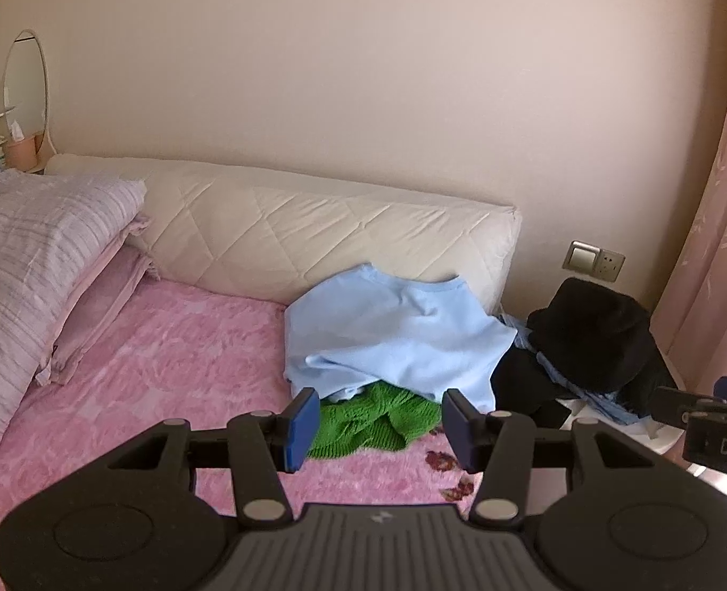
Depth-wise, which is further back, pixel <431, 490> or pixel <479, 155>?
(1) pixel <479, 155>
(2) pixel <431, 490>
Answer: (1) pixel <479, 155>
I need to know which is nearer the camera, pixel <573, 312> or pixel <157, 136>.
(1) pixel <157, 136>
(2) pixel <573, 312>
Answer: (2) pixel <573, 312>
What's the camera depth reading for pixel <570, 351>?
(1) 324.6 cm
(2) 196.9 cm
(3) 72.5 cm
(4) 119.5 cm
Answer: (3) 72.5 cm
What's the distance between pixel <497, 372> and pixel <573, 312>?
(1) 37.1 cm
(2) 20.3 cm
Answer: (2) 20.3 cm
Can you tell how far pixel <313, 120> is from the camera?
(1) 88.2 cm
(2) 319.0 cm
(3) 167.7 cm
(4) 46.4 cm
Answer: (1) 88.2 cm
